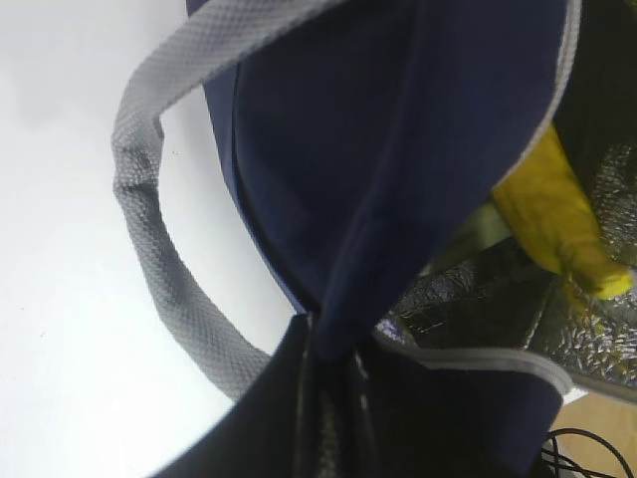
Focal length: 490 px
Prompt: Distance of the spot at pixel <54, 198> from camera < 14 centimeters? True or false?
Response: False.

